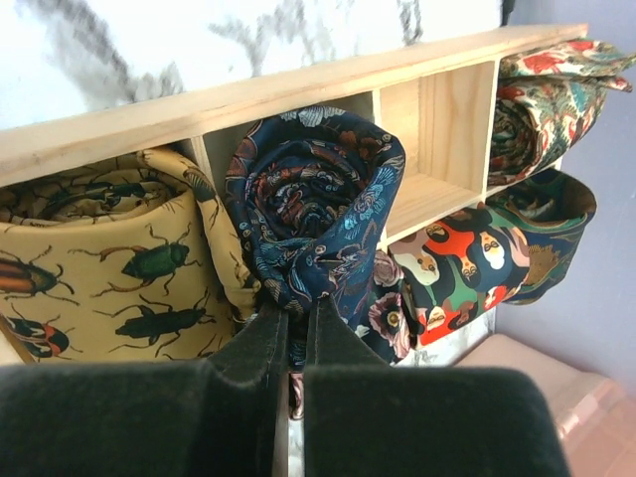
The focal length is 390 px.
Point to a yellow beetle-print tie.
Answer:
(109, 269)

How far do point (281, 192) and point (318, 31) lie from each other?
91mm

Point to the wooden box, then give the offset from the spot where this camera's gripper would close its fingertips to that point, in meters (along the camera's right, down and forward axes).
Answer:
(248,94), offset (-0.019, -0.071, -0.012)

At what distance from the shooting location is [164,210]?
109mm

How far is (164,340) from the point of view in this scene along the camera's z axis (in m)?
0.124

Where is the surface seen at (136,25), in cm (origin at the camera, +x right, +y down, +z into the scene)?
(-6.8, -8.0, 14.3)

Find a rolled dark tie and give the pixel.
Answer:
(313, 199)

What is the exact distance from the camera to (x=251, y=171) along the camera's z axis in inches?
5.38

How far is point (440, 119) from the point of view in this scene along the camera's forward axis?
0.206 meters

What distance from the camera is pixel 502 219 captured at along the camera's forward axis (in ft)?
0.675

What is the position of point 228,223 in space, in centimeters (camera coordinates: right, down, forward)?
(-2.9, -0.5, 12.0)

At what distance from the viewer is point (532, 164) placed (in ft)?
0.636

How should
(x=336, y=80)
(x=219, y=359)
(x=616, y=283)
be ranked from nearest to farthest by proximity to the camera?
(x=219, y=359), (x=336, y=80), (x=616, y=283)

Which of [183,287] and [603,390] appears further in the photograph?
[603,390]

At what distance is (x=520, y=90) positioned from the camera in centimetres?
18.8

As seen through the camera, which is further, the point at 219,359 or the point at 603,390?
the point at 603,390

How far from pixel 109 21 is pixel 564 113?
0.208m

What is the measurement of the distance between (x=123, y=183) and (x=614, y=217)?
0.293 meters

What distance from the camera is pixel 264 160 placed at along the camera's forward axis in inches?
5.45

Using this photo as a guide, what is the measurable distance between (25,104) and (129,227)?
7.4 cm
